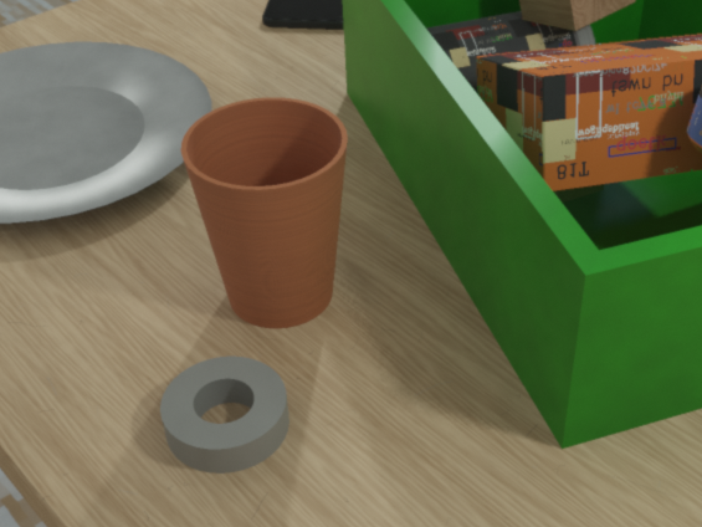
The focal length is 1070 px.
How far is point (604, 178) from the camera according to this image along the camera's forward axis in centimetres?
60.7

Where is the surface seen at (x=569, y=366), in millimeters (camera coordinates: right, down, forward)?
(107, 50, 521)

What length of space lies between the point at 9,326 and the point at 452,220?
0.272 meters

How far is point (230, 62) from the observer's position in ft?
2.884

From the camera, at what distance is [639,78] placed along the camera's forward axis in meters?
0.595

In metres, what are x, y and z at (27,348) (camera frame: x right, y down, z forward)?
(-0.187, 0.049, 0.631)

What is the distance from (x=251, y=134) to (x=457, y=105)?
12.3cm

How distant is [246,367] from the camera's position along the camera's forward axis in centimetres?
58.6

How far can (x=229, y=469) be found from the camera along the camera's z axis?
55.3 centimetres

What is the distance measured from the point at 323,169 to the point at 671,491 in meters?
0.243

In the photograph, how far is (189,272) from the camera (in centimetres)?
67.8

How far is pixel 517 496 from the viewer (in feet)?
1.754

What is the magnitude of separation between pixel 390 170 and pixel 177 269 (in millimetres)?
170

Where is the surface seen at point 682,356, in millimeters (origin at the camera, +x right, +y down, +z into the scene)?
(169, 47, 539)

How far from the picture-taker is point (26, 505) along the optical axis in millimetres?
1580

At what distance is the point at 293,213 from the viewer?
570mm
